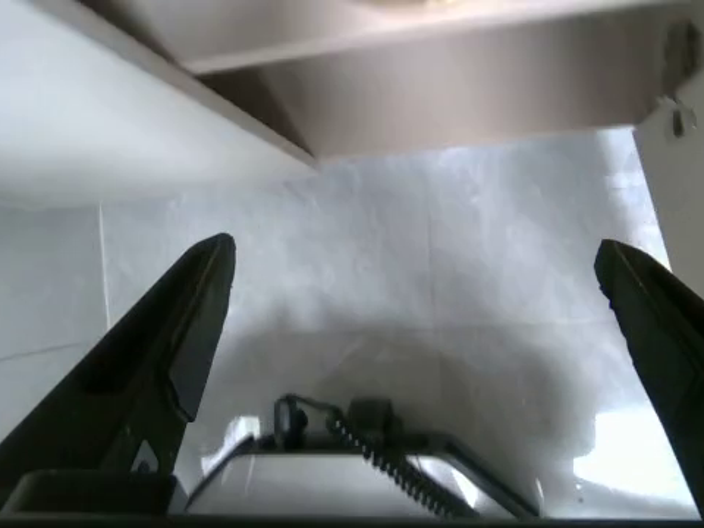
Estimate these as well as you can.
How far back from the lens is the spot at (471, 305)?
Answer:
about 69.7 centimeters
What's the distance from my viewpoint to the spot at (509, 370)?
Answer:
about 68.7 centimeters
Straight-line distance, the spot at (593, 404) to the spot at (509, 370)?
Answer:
about 12.4 centimeters
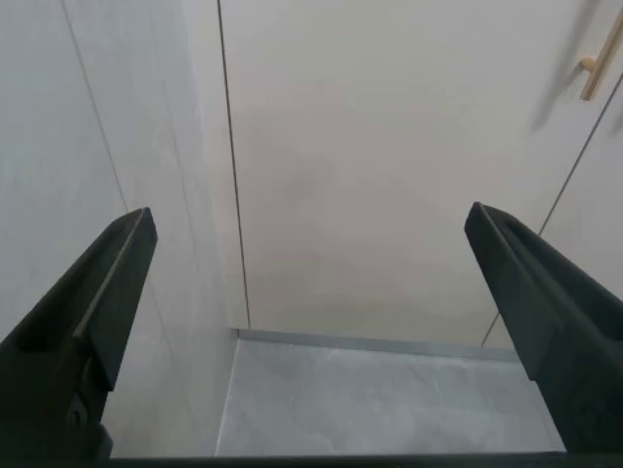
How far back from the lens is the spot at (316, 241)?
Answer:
about 72.7 centimeters
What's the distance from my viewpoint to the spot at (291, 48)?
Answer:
about 52.2 centimeters
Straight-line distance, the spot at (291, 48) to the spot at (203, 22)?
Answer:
about 11.1 centimeters
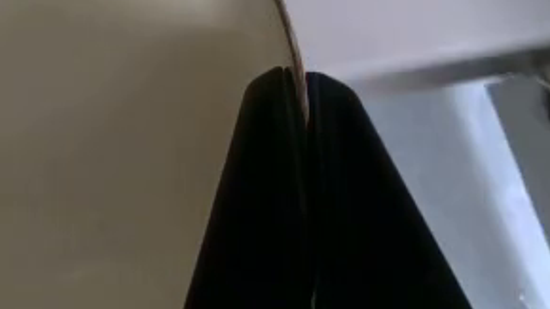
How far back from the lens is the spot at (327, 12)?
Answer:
about 24.3 centimeters
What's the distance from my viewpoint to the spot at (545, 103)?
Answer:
about 45.0 centimeters
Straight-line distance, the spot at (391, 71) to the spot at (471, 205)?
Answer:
about 45.6 centimeters
